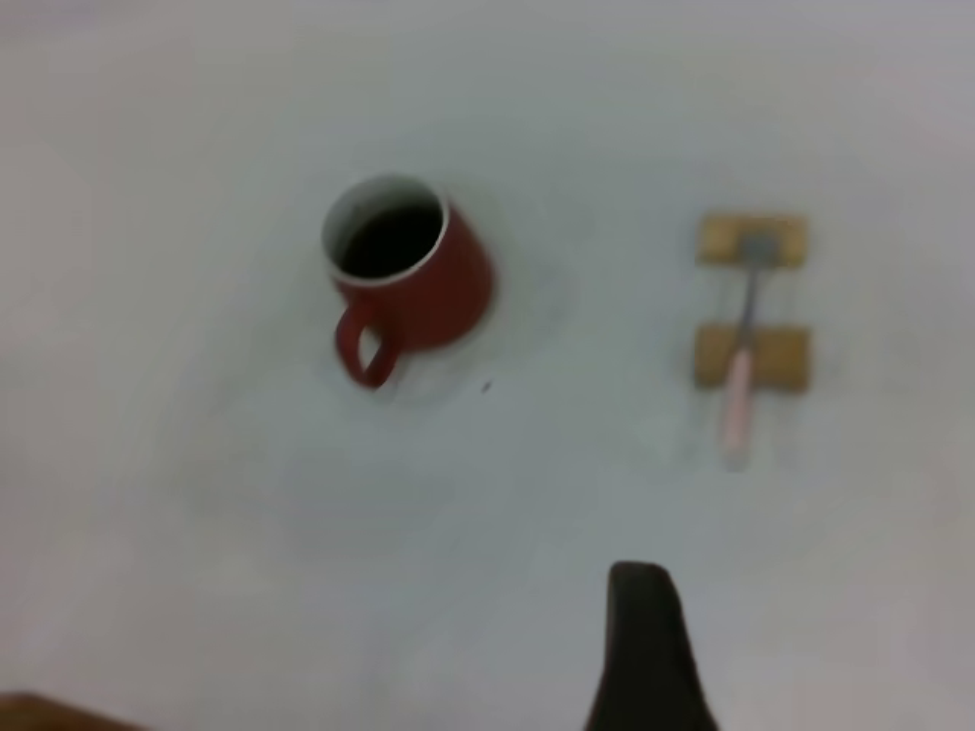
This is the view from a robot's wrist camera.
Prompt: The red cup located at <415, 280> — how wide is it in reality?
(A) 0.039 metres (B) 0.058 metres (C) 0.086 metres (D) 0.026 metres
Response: C

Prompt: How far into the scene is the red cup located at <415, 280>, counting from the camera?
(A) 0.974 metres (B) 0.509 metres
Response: B

